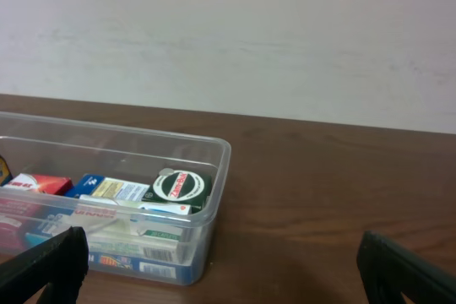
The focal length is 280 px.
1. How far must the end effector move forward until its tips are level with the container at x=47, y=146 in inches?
Around 9.9in
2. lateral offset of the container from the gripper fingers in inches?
Left: 9.0in
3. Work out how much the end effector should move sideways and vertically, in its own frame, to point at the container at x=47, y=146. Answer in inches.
Left: 9.0in and down: 2.8in
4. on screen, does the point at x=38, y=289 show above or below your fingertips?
Below
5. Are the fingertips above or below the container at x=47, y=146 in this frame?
Below
